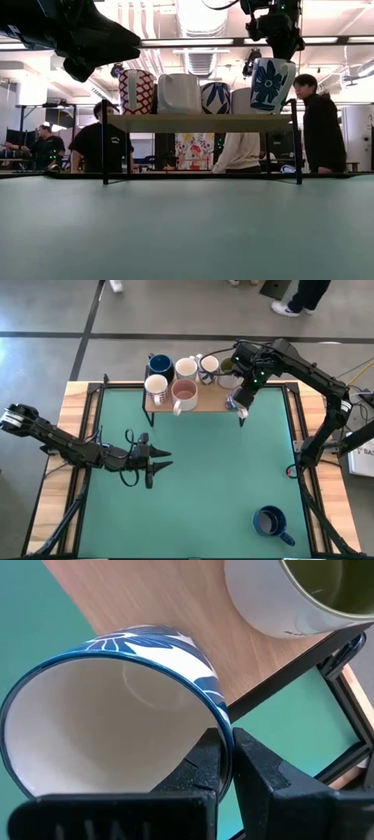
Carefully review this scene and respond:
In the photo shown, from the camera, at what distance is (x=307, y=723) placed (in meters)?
0.384

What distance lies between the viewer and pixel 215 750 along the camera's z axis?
3.18 inches

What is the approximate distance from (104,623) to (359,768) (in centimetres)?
44.0

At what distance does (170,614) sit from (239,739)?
145 mm

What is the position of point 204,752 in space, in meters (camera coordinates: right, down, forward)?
(0.006, 0.017, 0.079)

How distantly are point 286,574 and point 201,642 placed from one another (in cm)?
10.1

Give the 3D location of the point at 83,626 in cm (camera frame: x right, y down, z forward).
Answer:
(-13.5, -9.7, 34.2)

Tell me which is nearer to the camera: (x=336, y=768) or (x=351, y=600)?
(x=351, y=600)

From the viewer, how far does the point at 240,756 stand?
0.279 ft

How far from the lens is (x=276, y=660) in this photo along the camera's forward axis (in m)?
0.208

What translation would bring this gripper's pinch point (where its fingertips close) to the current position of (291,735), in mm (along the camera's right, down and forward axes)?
(145, 37, 277)

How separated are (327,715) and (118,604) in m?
0.346

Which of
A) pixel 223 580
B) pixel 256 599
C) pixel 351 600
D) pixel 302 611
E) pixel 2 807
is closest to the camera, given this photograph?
pixel 302 611

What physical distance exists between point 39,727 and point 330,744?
0.409m

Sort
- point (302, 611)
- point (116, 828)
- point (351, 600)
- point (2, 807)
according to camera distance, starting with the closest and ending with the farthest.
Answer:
point (116, 828) → point (302, 611) → point (351, 600) → point (2, 807)

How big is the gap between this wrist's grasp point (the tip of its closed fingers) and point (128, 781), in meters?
0.070

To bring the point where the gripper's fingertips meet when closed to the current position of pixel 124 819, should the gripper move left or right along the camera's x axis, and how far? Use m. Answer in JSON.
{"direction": "left", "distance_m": 0.028}

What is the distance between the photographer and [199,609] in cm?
20.2

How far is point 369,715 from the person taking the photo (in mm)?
377

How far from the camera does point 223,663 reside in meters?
0.207

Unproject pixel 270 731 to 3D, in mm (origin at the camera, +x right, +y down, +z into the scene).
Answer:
(130, 49, 382)

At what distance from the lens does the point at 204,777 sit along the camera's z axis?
2.52 inches

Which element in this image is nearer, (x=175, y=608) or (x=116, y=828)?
(x=116, y=828)

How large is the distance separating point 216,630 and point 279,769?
0.155m

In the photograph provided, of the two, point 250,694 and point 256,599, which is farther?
point 250,694

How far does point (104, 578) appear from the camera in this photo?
0.652ft

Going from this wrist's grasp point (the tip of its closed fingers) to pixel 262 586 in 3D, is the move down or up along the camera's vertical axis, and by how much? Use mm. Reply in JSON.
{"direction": "up", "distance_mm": 81}
